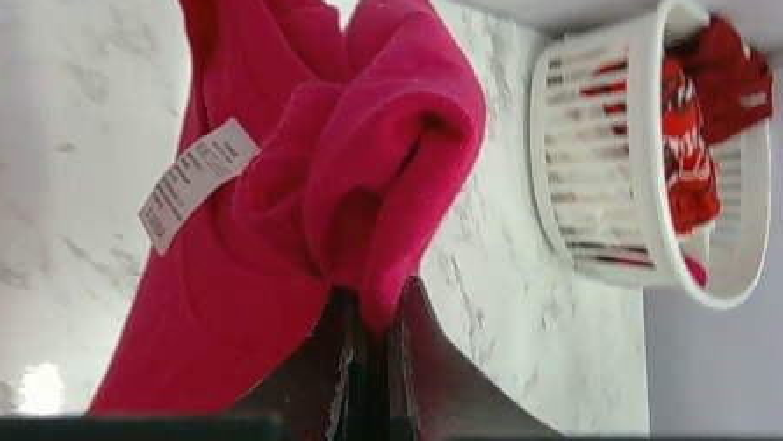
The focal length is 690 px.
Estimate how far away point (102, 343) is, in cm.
41.7
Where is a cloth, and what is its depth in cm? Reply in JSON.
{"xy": [327, 225], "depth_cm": 12.9}
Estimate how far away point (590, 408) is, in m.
0.864
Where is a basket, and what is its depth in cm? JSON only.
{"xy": [599, 187], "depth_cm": 71.3}
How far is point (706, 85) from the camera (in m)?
0.869
